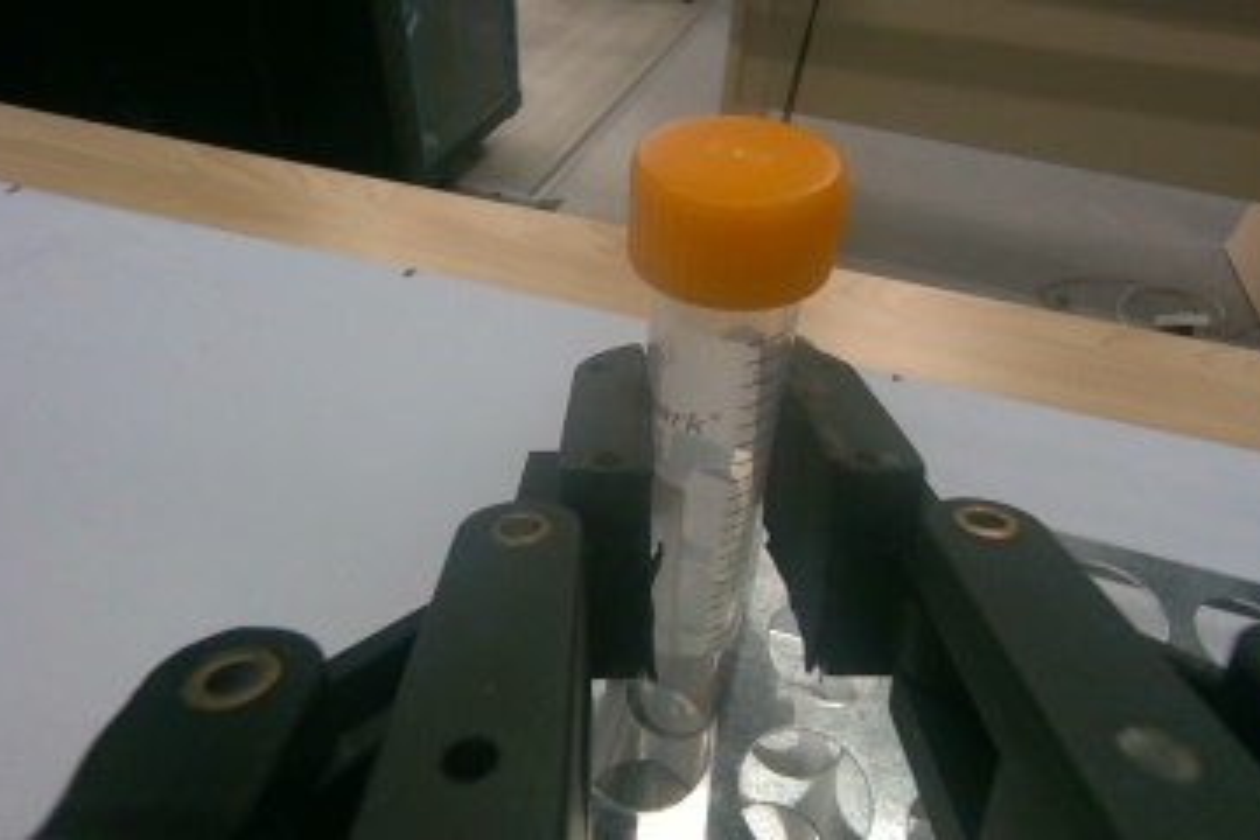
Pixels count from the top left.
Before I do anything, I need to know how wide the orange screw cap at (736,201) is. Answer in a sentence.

The span of the orange screw cap at (736,201) from edge to edge is 0.018 meters.

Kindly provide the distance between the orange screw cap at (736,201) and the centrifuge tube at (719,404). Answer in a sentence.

The actual distance between the orange screw cap at (736,201) and the centrifuge tube at (719,404) is close to 0.022 meters.

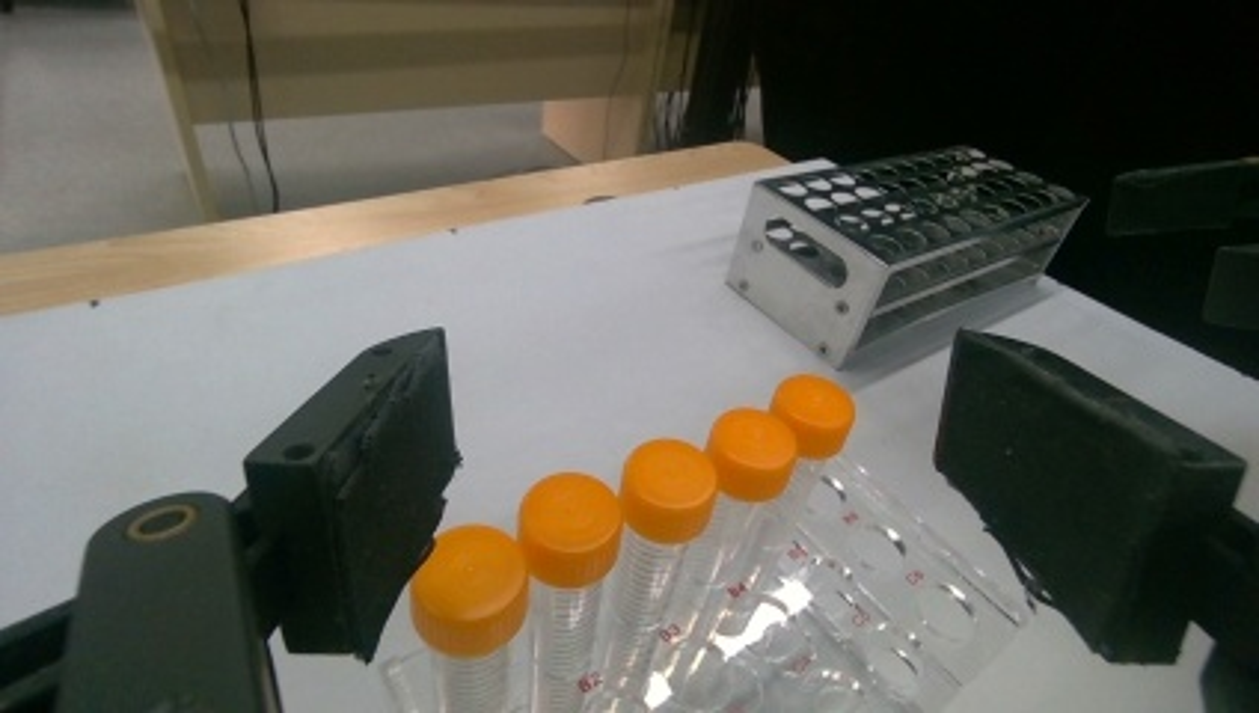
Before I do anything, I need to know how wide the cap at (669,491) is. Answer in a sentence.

The span of the cap at (669,491) from edge to edge is 0.020 meters.

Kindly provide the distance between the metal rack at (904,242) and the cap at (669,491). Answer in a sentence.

The actual distance between the metal rack at (904,242) and the cap at (669,491) is close to 0.279 meters.

